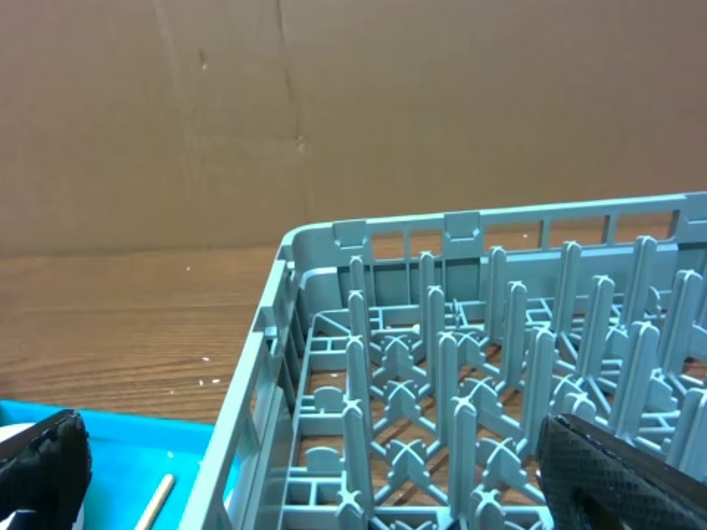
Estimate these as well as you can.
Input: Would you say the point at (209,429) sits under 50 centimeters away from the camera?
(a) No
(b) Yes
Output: (b) Yes
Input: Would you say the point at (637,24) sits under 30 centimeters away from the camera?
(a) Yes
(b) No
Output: (b) No
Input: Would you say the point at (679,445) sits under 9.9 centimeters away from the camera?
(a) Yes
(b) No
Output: (b) No
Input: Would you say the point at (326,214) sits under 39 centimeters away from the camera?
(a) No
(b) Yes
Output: (a) No
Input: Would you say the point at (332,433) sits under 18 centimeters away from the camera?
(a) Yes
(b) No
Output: (b) No
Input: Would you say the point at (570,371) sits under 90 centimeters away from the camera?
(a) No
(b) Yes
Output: (b) Yes
